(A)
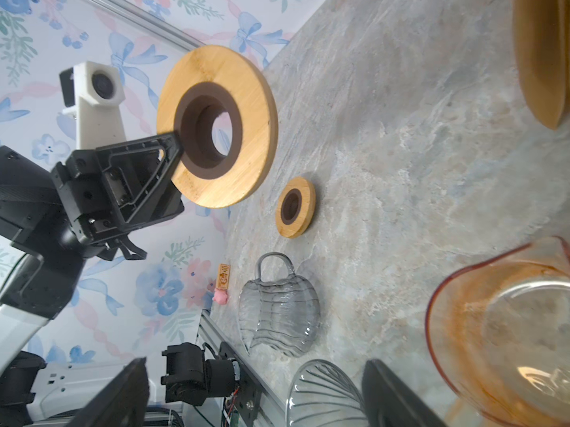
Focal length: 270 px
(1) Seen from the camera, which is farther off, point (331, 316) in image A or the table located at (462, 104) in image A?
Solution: Point (331, 316) in image A lies farther out.
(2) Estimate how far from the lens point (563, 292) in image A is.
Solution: Somewhere near 19.9 centimetres.
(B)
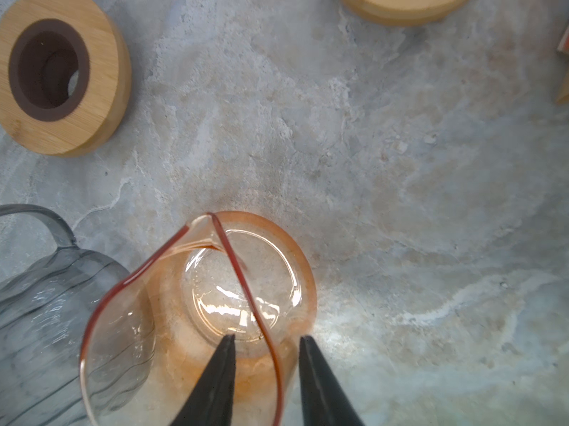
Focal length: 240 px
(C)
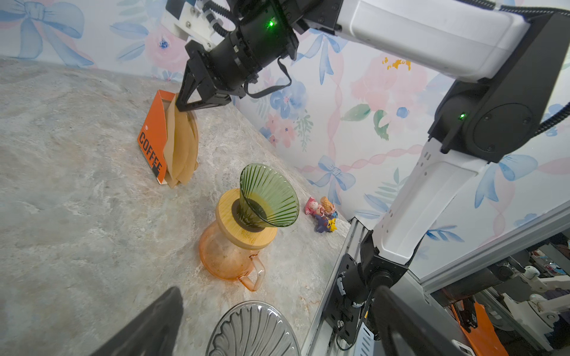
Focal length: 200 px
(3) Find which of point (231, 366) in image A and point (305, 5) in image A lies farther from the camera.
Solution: That's point (305, 5) in image A.
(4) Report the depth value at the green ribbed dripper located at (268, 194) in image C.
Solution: 31.6 centimetres from the camera.
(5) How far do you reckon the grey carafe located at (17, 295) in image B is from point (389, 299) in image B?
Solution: My estimate is 21.0 centimetres.
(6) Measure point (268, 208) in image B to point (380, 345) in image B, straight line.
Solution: I get 11.1 centimetres.
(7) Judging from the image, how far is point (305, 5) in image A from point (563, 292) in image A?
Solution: approx 68.5 centimetres
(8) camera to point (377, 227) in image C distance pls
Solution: 37.2 centimetres or so.
